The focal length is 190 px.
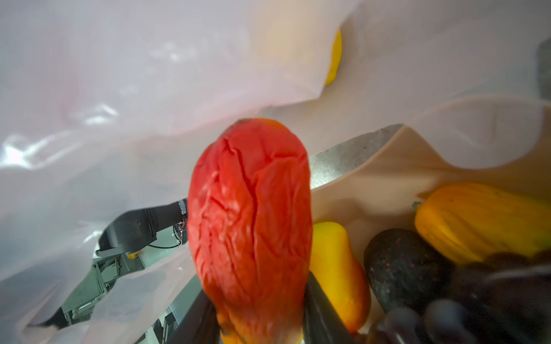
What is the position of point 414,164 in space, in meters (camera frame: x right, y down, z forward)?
(0.090, -0.004, 0.112)

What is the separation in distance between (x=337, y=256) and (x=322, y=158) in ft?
0.327

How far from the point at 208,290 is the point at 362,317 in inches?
4.33

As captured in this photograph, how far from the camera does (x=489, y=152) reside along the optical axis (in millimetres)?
93

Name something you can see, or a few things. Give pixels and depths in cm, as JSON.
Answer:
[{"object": "papaya", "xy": [477, 220], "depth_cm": 9.4}, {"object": "red-yellow mango", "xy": [250, 214], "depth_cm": 6.3}]

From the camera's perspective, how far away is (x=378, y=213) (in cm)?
14.5

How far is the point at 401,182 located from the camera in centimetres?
12.3

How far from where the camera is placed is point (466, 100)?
76 mm

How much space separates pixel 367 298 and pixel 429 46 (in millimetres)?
162

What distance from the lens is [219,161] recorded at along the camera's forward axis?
66 mm

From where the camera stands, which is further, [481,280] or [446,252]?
[446,252]

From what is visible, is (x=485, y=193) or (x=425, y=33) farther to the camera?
(x=425, y=33)

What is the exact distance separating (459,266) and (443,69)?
0.371ft

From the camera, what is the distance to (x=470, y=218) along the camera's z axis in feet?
0.314

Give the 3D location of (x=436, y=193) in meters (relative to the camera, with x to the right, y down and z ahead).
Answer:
(0.103, 0.012, 0.113)

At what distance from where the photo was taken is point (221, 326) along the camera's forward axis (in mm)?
73

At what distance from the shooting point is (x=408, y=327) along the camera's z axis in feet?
0.291

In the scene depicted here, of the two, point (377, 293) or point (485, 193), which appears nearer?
point (485, 193)
